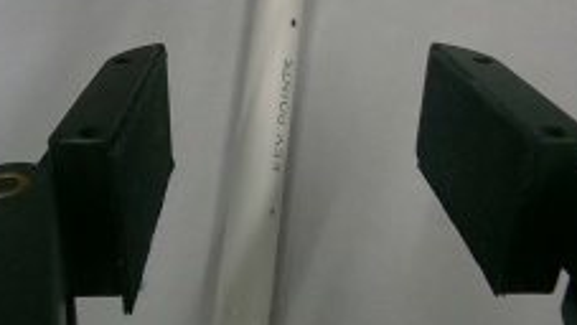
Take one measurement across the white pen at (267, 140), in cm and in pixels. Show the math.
Real span ≈ 1.3 cm
Endpoints: (234, 137), (287, 143)
Span in the image = sqrt((287 - 234)^2 + (143 - 137)^2) = 53 px
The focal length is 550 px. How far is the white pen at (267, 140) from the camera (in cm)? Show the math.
Depth = focal length * real span / span in the image = 550 * 1.3 / 53 = 13.5 cm
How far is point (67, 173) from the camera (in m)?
0.07
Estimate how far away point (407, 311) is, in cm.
13.9
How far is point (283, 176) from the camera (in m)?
0.14
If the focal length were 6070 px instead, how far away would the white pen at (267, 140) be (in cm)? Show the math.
Depth = focal length * real span / span in the image = 6070 * 1.3 / 53 = 148.9 cm
